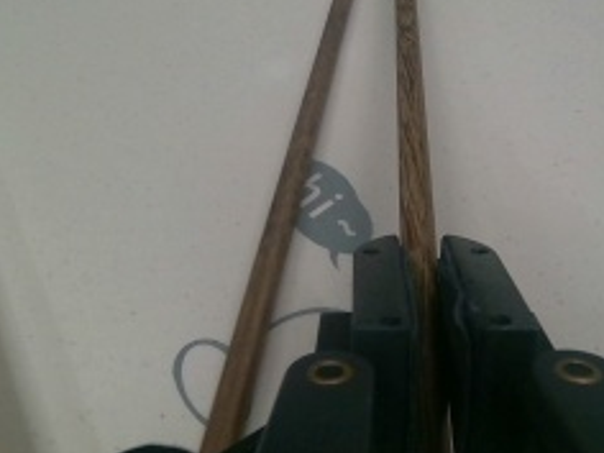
Relative to the camera, the surface at 24,126 sits at a depth of 17.0 cm.
From the viewpoint of this photo, the surface at 554,313 is 12.0 cm away.
Comparing the surface at 382,326 with the surface at 16,275, the nearer to the camera is the surface at 382,326.
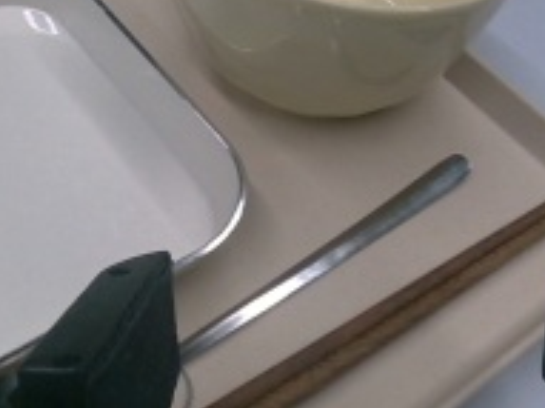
Relative to the camera, the surface at 109,346 sits at a depth of 7.2 cm.
From the viewpoint of this photo, the surface at 495,126 is 23.6 cm away.
Comparing the surface at 95,164 with the surface at 44,292, the nearer to the camera is the surface at 44,292.
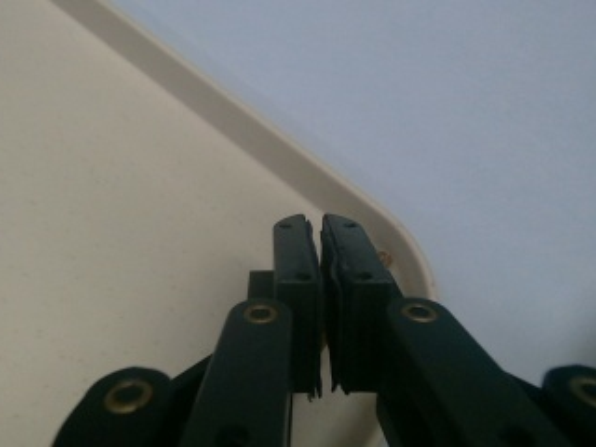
Relative to the camera, the surface at 282,138 sits at a depth of 13.6 cm.
From the viewpoint of this photo, the surface at 127,341 is 11.1 cm away.
Comparing the surface at 459,164 with the surface at 140,176, the nearer to the camera is the surface at 140,176.
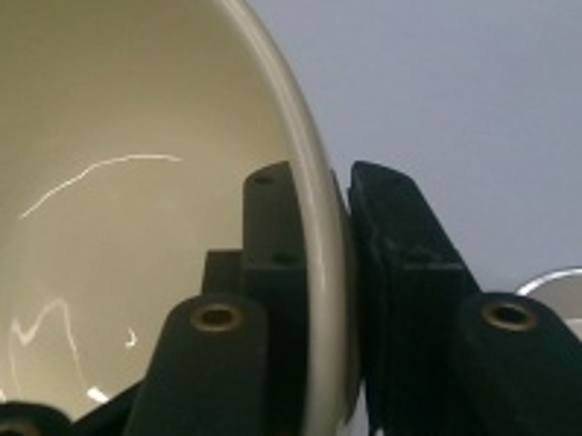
Relative to the camera, the surface at 334,279 sits at a depth of 7.8 cm.
From the viewpoint of this photo, the surface at 472,337 is 6.7 cm away.
Comparing the surface at 317,323 with the surface at 331,13, the nearer to the camera is the surface at 317,323.
